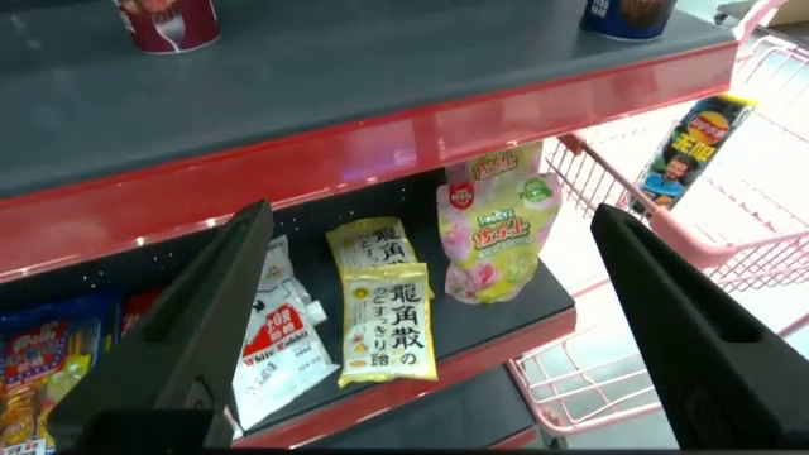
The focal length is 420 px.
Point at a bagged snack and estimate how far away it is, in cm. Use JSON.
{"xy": [369, 242], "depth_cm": 70.8}
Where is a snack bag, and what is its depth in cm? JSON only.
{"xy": [388, 353], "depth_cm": 56.4}
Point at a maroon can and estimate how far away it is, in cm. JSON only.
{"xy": [172, 27], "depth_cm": 30.2}
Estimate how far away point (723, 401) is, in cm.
7.3
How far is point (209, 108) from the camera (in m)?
0.25
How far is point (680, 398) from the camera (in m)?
0.09
